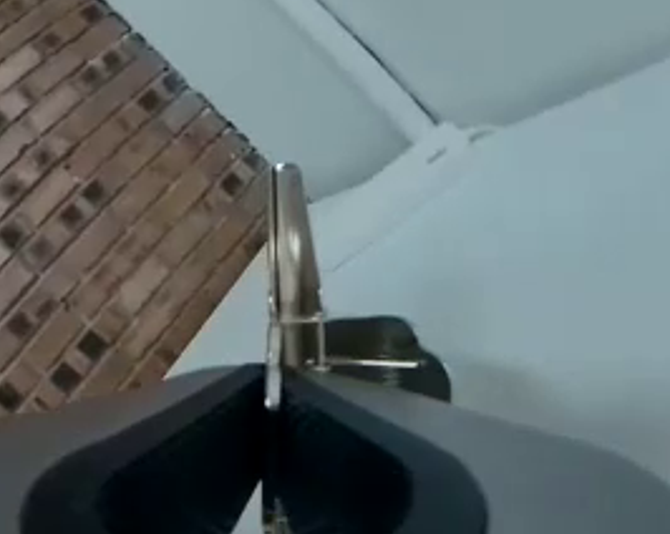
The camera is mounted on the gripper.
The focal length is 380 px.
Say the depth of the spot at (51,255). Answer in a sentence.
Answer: The range from the camera to the spot at (51,255) is 56.4cm.
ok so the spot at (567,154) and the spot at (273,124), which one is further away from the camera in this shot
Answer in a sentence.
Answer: For the spot at (567,154) versus the spot at (273,124), the deeper object is the spot at (273,124).
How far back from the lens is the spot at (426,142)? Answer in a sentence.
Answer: From where the picture was taken, the spot at (426,142) is about 42.7cm away.
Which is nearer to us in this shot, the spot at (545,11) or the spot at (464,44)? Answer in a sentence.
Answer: Of the spot at (464,44) and the spot at (545,11), the one nearer the lens is the spot at (545,11).
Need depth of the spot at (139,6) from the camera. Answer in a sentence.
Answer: Along the camera's viewing axis, the spot at (139,6) is 53.1cm out.
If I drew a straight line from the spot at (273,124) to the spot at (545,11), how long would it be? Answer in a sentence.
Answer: The vector from the spot at (273,124) to the spot at (545,11) has a length of 48.4cm.
